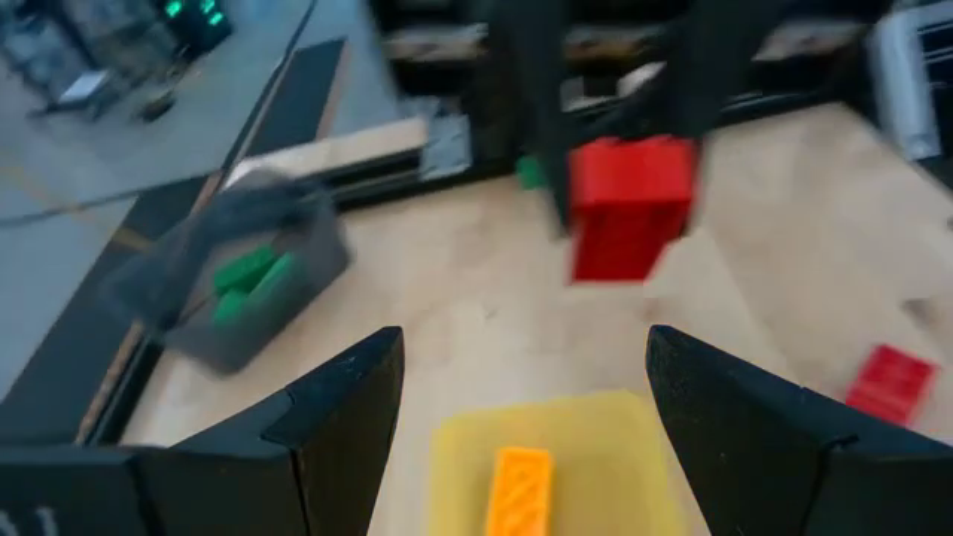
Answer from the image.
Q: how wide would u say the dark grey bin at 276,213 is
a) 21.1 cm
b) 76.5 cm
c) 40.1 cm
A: a
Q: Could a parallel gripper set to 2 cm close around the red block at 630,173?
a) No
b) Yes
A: a
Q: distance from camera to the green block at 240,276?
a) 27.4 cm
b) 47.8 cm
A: b
